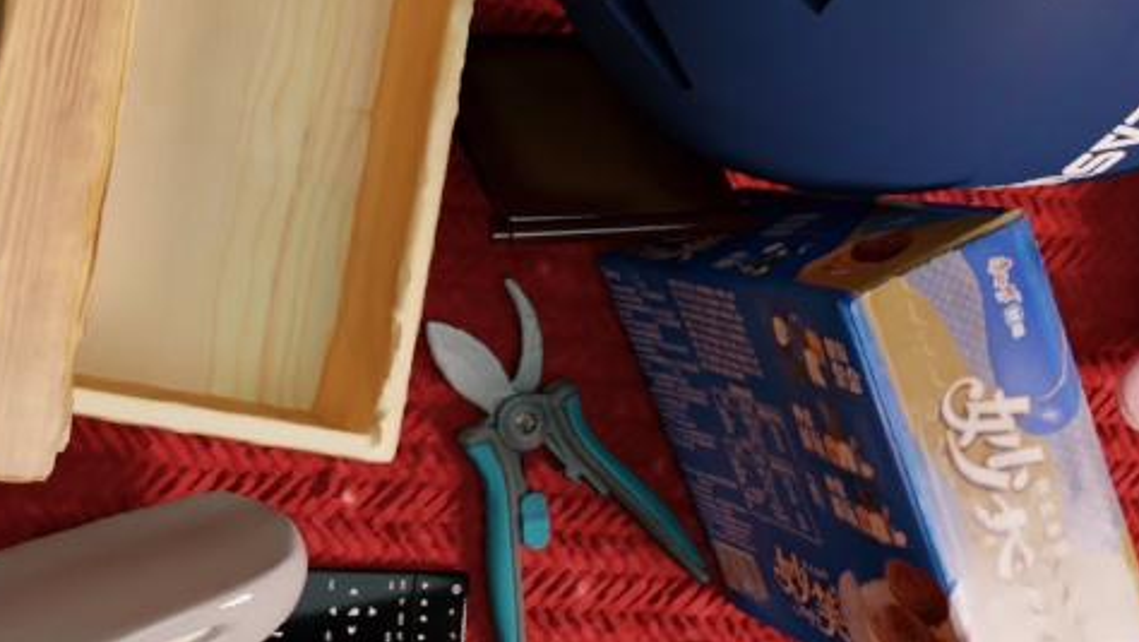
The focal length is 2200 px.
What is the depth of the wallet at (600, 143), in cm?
76.4
